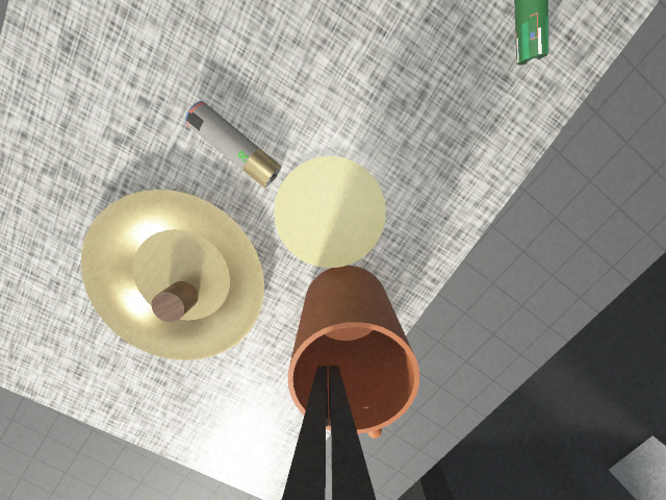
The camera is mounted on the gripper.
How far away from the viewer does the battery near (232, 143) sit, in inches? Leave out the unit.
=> 8
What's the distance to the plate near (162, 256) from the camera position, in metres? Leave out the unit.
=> 0.24
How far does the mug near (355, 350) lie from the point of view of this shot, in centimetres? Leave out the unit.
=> 24
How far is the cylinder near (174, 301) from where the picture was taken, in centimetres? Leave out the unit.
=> 22
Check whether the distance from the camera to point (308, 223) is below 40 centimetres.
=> yes
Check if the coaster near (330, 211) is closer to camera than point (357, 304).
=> no
